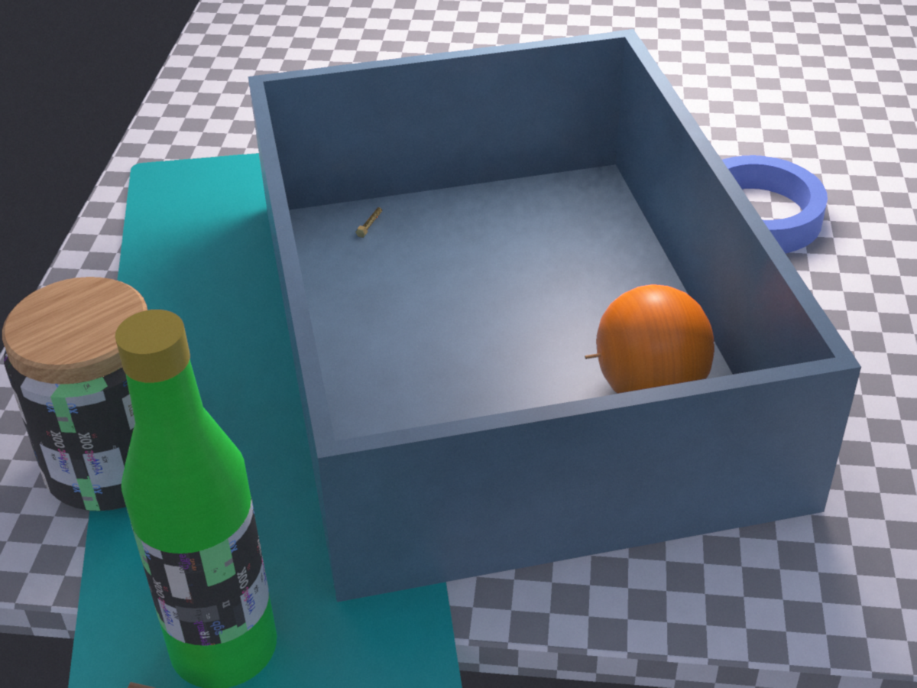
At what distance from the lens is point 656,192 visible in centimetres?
97.0

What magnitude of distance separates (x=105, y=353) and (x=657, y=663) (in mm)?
353

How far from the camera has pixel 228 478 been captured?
2.005ft

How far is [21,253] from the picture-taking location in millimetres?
2531

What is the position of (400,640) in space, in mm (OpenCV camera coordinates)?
(-33, 166, 715)

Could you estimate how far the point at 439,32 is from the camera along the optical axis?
49.22 inches

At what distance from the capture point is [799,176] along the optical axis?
1.01 m

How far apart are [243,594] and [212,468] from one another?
88 mm

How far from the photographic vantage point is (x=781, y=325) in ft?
2.54

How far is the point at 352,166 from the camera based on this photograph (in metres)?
1.01

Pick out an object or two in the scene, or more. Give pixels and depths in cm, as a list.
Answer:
- jar (74,386): 72.1 cm
- bottle (192,514): 60.3 cm

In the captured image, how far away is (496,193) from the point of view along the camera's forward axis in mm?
1036

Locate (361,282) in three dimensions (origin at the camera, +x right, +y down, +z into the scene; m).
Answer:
(-0.073, -0.046, 0.952)

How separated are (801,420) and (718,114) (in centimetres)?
47.8

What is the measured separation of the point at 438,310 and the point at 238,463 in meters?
0.33

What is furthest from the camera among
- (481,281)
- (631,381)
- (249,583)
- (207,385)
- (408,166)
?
(408,166)

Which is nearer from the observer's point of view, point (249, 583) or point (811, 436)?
point (249, 583)

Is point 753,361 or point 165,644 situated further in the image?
point 753,361
